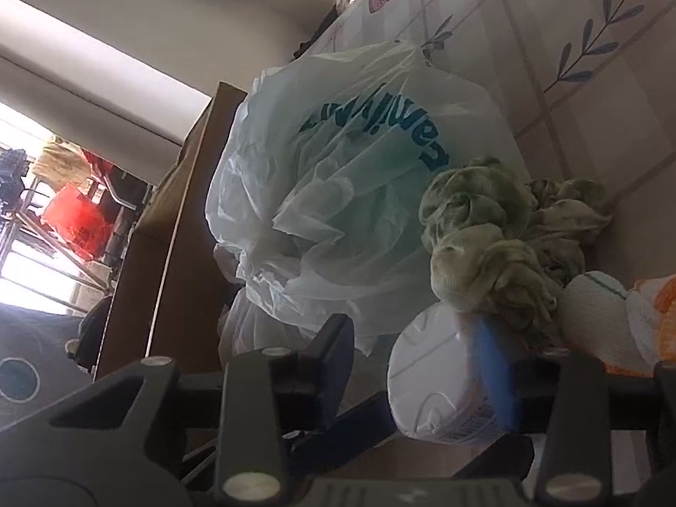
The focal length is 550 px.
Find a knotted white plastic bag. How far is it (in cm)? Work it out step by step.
Pixel: (337, 143)
Endpoints: (263, 308), (432, 67)
Span in the image = sqrt((432 - 263)^2 + (308 - 67)^2) = 294 px
Real span: about 14.8 cm
Distance from the camera = focal length * real span / span in the image = 550 * 14.8 / 294 = 27.7 cm
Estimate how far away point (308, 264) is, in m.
0.24
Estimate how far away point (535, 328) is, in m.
0.18
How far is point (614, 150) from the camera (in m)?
0.23
